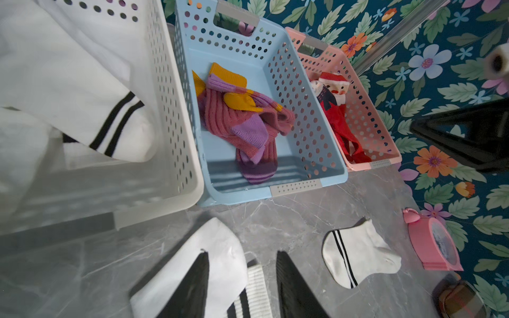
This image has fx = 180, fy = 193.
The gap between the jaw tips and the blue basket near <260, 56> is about 38 centimetres.
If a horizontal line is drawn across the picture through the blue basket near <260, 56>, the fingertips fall below it.
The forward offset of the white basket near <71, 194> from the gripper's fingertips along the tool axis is 8 centimetres.
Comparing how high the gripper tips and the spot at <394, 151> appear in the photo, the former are lower.
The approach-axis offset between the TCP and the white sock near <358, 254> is 15 centimetres.
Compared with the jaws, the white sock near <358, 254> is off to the right.
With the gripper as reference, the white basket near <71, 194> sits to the left.
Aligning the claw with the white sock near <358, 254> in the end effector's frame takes 20 centimetres to the right and 20 centimetres down.
